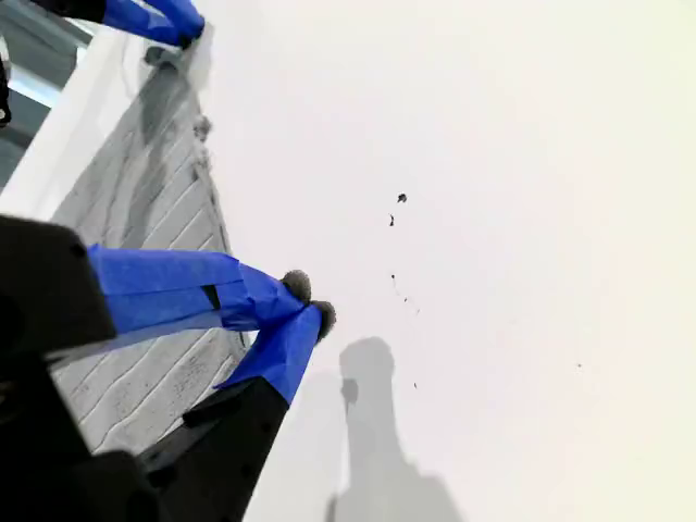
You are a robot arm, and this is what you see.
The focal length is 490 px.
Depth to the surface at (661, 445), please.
10 centimetres
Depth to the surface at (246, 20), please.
31 centimetres
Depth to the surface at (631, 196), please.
12 centimetres
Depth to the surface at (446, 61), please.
17 centimetres
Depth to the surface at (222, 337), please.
20 centimetres
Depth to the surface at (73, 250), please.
7 centimetres
